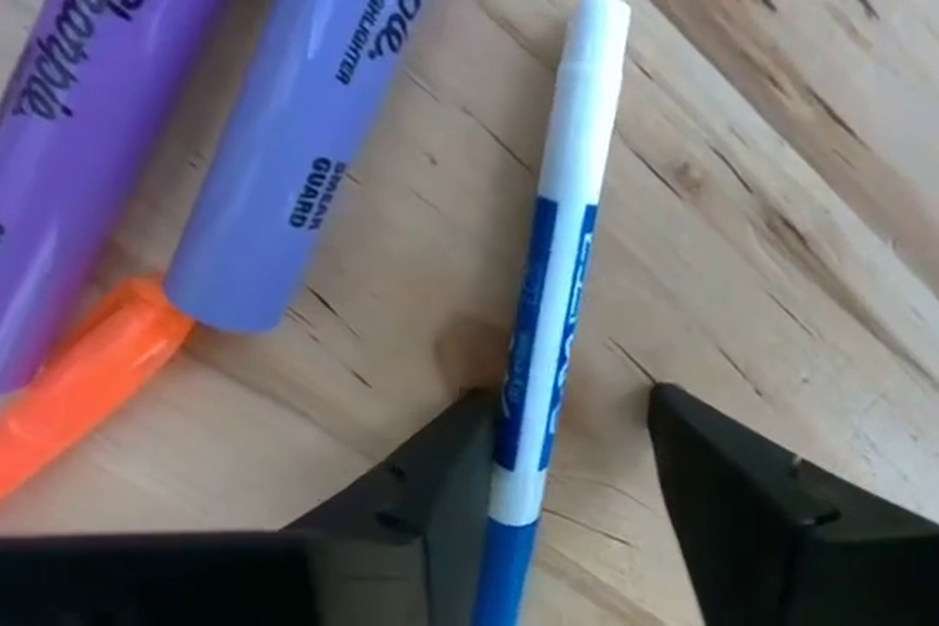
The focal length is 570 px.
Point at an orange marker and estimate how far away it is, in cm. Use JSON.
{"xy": [122, 345], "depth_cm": 8.4}
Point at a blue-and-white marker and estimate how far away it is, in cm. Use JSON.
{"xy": [590, 75], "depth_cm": 7.2}
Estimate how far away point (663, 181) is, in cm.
8.1
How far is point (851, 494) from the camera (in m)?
0.065
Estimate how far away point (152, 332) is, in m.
0.084
